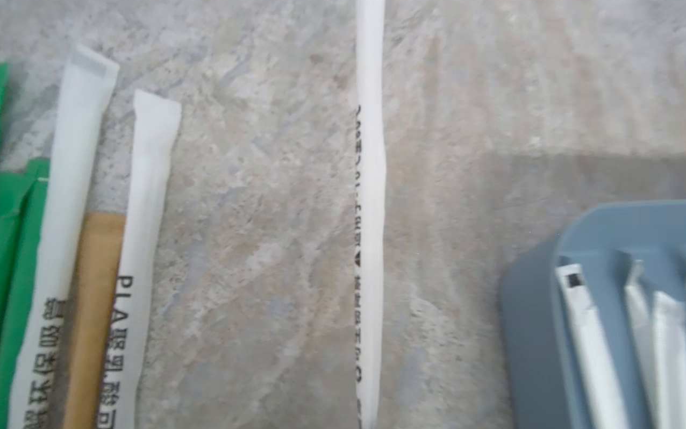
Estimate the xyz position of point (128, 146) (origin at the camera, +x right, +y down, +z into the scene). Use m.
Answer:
(-0.076, -0.022, 0.137)

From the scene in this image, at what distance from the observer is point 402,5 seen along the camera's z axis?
0.17 metres

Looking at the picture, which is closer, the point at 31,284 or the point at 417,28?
the point at 31,284

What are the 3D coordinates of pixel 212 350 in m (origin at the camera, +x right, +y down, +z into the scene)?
(-0.044, 0.043, 0.123)

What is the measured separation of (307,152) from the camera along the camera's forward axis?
5.70 inches

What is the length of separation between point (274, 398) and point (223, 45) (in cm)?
12.6

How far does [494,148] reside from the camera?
0.15 m

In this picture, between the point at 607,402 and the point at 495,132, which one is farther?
the point at 495,132

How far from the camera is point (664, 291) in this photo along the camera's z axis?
14.2 cm

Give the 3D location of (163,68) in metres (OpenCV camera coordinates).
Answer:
(-0.067, -0.051, 0.146)

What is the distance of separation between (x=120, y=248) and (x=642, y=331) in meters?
0.20

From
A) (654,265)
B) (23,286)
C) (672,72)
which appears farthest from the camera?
(672,72)

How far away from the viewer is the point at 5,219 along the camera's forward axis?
0.12 m

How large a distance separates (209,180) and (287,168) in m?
0.03

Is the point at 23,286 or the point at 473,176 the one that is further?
the point at 473,176

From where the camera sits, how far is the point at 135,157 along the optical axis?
136 mm

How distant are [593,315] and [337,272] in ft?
0.33

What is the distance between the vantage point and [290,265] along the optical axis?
133mm

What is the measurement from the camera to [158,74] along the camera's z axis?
146 mm

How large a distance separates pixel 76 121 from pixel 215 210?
0.163ft

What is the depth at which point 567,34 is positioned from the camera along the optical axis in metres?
0.18

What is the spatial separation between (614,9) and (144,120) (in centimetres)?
22.5

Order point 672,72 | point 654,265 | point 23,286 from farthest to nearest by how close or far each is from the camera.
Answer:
point 672,72
point 654,265
point 23,286
